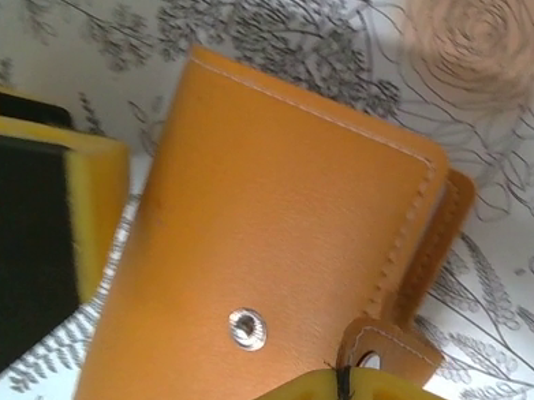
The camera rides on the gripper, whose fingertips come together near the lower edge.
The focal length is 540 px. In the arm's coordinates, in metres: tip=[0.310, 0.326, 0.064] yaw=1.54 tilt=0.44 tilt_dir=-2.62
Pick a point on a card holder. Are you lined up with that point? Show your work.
Card holder: at (277, 262)
Going straight down, the gripper lands at: (359, 363)
Error right in the picture ≈ -0.019 m
Error up in the picture ≈ 0.019 m
Picture right, in the arm's axes = (cos(yaw), sin(yaw)) = (cos(1.54), sin(1.54)) = (0.031, 1.000)
Picture up, in the arm's axes = (-sin(yaw), cos(yaw)) = (-1.000, 0.031)
Move = error right × picture right + error up × picture up = -0.019 × (0.031, 1.000) + 0.019 × (-1.000, 0.031) = (-0.020, -0.018) m
Goal = tip + move = (0.310, 0.326) + (-0.020, -0.018) = (0.290, 0.308) m
Distance to move = √((-0.020)² + (-0.018)²) = 0.027 m
Lined up (within 0.02 m)? 0.027 ≥ 0.02, so no
